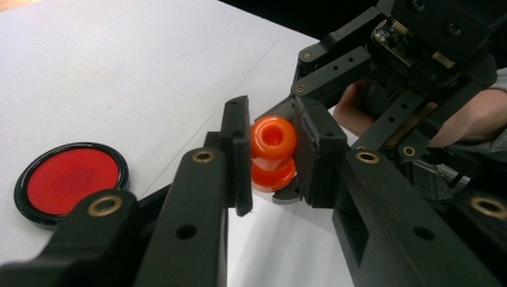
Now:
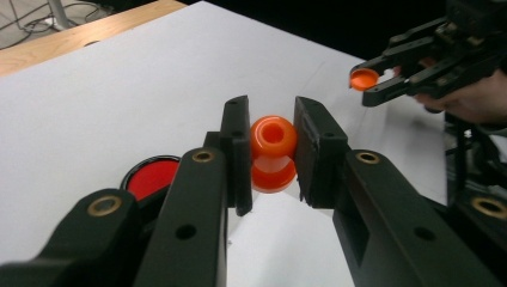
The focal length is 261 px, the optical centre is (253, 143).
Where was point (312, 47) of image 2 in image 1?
[266, 25]
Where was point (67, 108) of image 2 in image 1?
out of view
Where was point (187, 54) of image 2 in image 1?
[122, 28]
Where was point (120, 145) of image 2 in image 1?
[26, 132]
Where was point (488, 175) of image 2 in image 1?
[435, 155]
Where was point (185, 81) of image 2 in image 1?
[118, 59]
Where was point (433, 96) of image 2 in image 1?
moved
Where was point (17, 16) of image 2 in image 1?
out of view
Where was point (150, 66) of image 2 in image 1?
[75, 40]
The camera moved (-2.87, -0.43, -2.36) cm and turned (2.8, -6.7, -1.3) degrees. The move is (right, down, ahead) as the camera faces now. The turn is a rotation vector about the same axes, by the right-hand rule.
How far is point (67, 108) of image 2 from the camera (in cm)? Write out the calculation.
Same point in image 1: out of view, so can't triangulate
Depth by eye ≈ 27.8 cm
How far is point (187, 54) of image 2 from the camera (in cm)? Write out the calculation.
Same point in image 1: (122, 28)
Lens distortion: small
Without the rotation = (122, 28) rotated by (-2.8, 6.7, 1.3) degrees = (163, 46)
Disparity in x = 163 - 187 = -24 px
Pixels from centre = 163 - 253 = -90 px
Depth = (focal length · move right - pixels from centre · move ahead) / disparity = (261 · (-2.87) - (-90) · (-2.36)) / (-24) = (-749.07 - 212.4) / (-24) = -961.47 / (-24) = 40.1 cm
